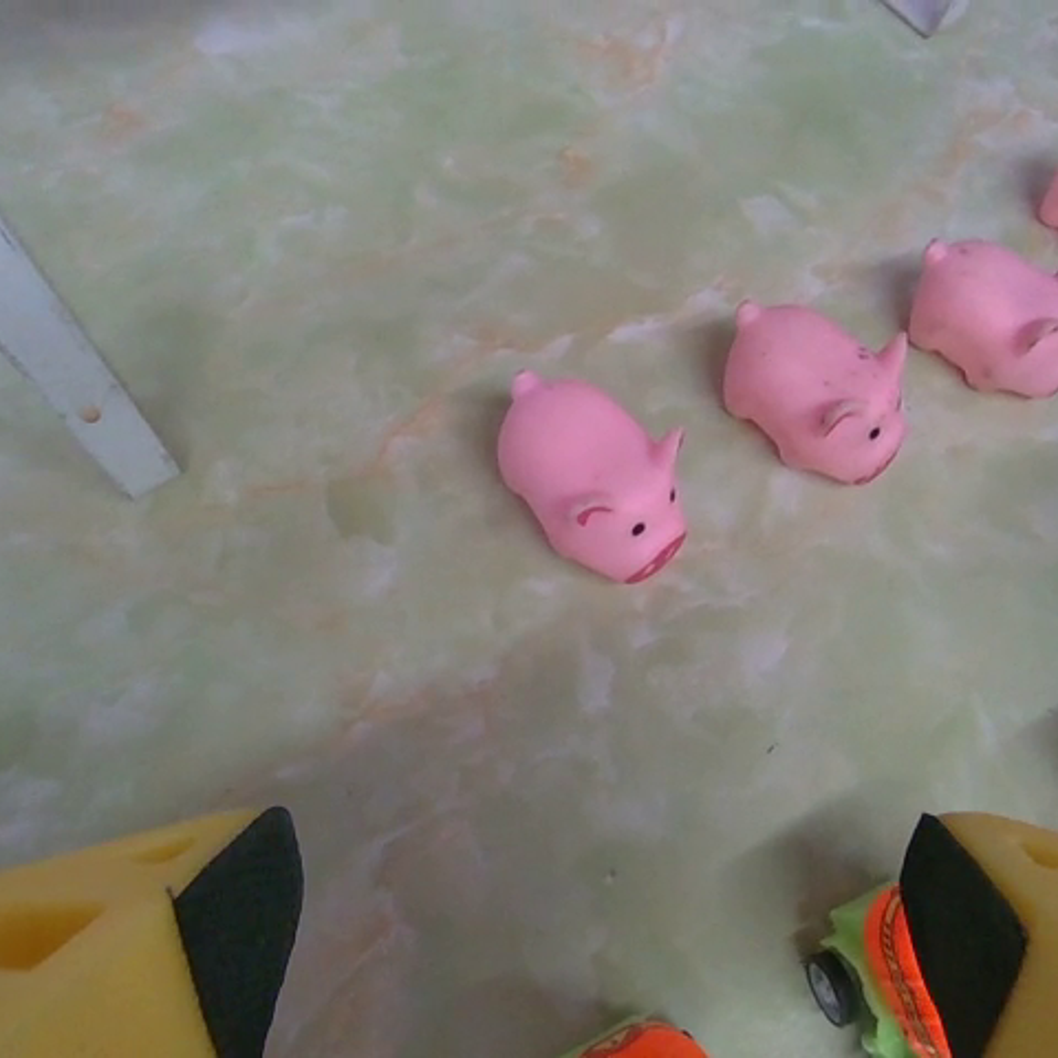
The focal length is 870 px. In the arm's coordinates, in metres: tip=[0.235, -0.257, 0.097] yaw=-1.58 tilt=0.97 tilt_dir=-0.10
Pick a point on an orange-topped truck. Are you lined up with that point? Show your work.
Orange-topped truck: pixel (860, 979)
Where the gripper would land, going straight down: (547, 863)
Error right in the picture: about 0.055 m
Error up in the picture: about -0.019 m
Picture right, in the arm's axes = (cos(yaw), sin(yaw)) = (cos(-1.58), sin(-1.58)) = (-0.009, -1.000)
Picture up, in the arm's axes = (-sin(yaw), cos(yaw)) = (1.000, -0.009)
Move = error right * picture right + error up * picture up = 0.055 * (-0.009, -1.000) + (-0.019) * (1.000, -0.009) = (-0.019, -0.055) m
Target = tip + move = (0.235, -0.257) + (-0.019, -0.055) = (0.216, -0.312) m
Distance to move = sqrt((-0.019)^2 + (-0.055)^2) = 0.058 m
Lined up (within 0.02 m)? 0.058 >= 0.02, so no
